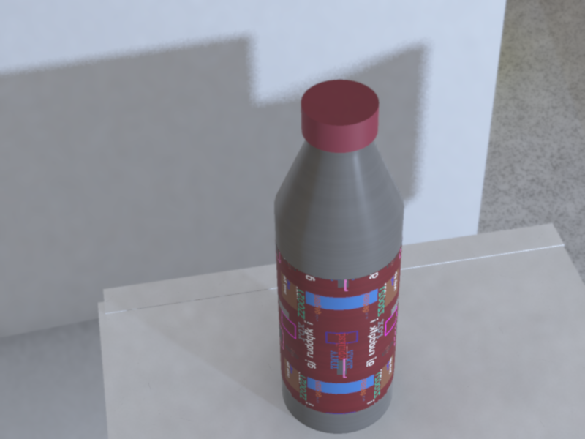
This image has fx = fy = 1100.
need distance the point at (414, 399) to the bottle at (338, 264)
120 millimeters
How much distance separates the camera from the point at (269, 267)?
600 millimeters
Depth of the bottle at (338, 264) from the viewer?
442 millimeters
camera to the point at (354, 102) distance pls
421 millimeters
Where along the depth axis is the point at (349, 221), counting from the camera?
432 millimeters
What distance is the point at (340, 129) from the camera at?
411 millimeters
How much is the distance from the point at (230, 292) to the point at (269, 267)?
27 millimeters
